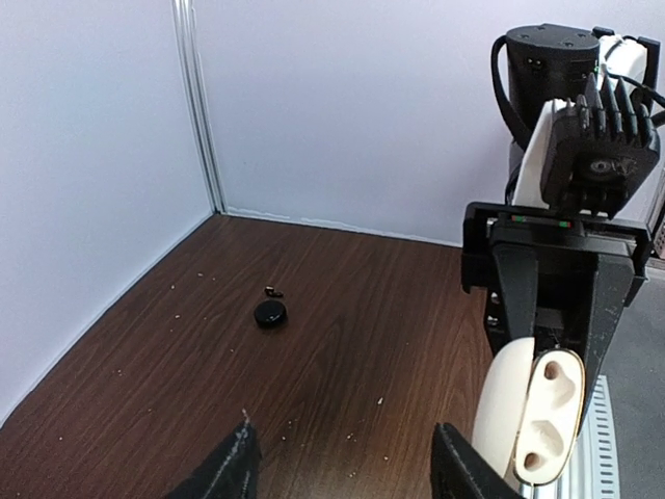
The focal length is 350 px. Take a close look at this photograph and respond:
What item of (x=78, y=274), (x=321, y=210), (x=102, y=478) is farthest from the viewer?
(x=321, y=210)

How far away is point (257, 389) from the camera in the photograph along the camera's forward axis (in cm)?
42.5

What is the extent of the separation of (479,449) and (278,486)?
0.304 m

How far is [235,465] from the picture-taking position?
0.237ft

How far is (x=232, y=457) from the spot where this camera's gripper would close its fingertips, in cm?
3.5

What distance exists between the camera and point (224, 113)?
0.733 metres

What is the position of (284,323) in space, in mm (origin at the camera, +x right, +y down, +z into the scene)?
(-87, 96, 520)

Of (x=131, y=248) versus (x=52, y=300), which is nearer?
(x=52, y=300)

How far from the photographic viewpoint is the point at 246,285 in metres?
0.599

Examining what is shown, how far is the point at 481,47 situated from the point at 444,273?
0.404 metres

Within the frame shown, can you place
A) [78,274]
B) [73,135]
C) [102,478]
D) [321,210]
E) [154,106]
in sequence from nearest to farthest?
[102,478] < [73,135] < [78,274] < [154,106] < [321,210]

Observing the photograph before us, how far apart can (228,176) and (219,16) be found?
39.3 centimetres

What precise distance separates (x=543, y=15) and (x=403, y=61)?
0.267 meters

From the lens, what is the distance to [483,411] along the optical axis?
4.17 inches

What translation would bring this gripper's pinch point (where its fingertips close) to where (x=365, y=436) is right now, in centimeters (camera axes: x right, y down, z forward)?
(2.6, 14.8, 27.2)

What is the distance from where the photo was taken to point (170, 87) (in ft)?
2.135

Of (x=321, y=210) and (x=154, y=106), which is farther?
(x=321, y=210)

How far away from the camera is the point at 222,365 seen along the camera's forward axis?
18.01 inches

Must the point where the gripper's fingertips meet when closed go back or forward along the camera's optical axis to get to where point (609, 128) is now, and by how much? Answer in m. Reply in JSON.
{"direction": "back", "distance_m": 0.019}

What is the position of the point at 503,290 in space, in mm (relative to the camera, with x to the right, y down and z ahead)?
(68, 13, 136)

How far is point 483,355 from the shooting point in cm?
44.6

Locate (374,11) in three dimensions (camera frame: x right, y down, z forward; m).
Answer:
(0.059, -0.440, 0.512)

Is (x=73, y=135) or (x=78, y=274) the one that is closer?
(x=73, y=135)

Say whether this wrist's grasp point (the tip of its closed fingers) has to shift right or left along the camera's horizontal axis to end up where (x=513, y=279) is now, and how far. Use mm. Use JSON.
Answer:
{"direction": "right", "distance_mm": 72}

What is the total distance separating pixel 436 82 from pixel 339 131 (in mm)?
219

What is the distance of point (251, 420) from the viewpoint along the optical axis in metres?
0.386

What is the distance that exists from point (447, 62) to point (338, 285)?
0.435m
